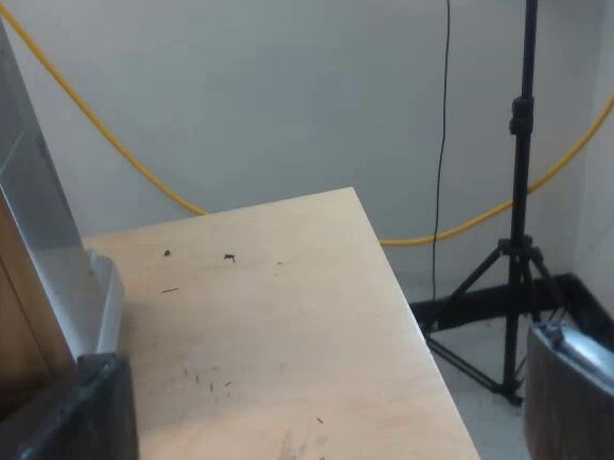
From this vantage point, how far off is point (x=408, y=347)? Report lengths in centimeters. 54.0 cm
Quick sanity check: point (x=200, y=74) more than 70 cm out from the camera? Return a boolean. true
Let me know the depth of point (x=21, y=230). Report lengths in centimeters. 41.1 cm
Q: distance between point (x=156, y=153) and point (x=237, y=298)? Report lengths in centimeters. 69.4 cm
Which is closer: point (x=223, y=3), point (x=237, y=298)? point (x=237, y=298)
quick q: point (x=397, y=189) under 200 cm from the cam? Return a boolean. true
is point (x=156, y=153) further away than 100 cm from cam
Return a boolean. true
